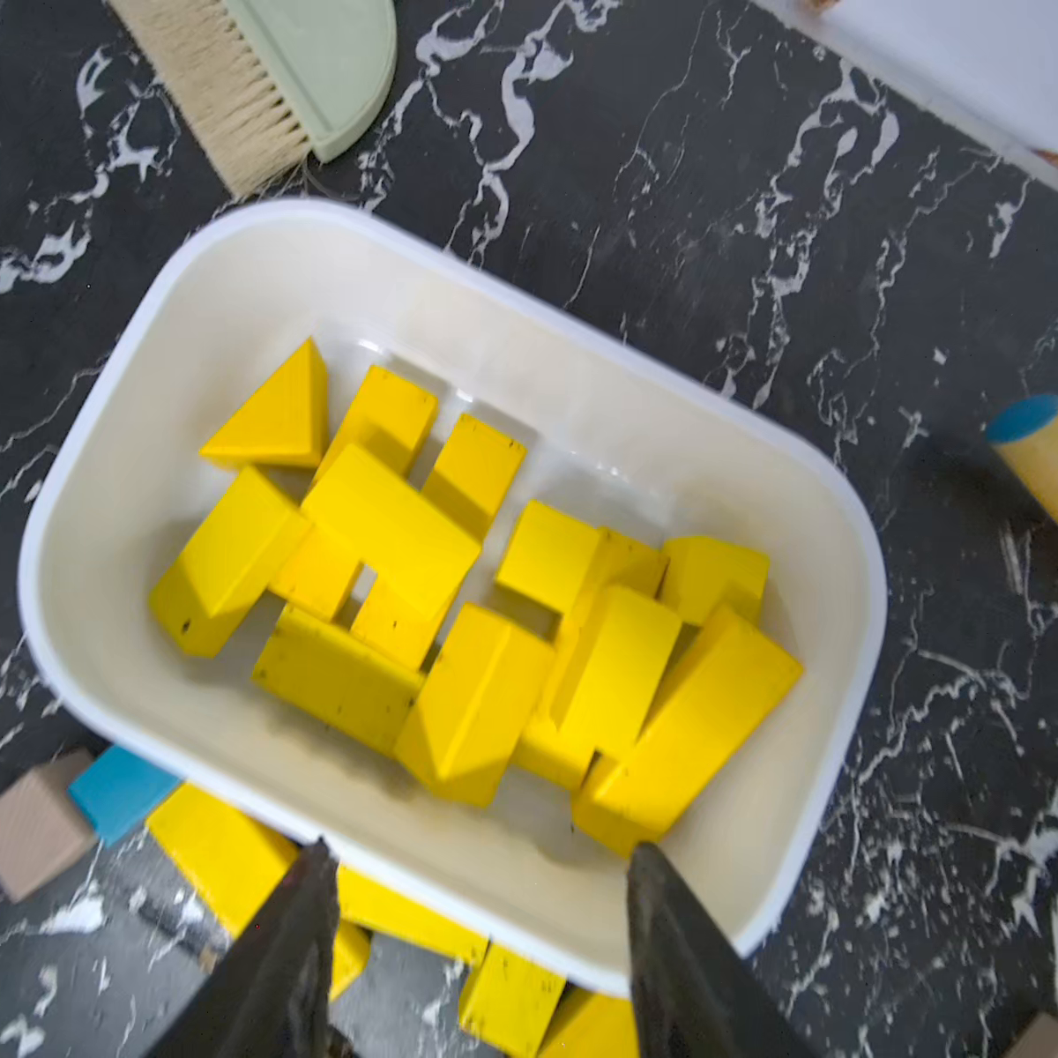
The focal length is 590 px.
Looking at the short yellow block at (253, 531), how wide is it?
I'd put it at 3.0 centimeters.
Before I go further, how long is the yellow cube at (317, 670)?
About 5.7 centimeters.
